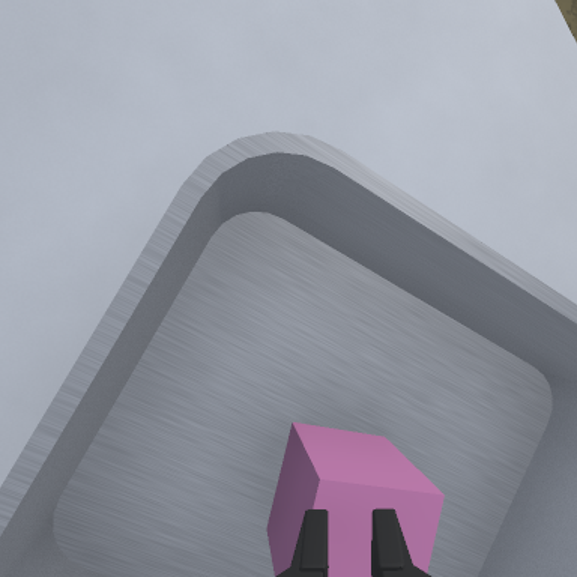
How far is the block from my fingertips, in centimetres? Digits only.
1.2
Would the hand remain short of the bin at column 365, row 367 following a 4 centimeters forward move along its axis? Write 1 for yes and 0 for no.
1
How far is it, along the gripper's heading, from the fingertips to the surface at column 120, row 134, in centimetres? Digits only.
7.3
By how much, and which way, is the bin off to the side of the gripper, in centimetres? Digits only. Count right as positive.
0.8
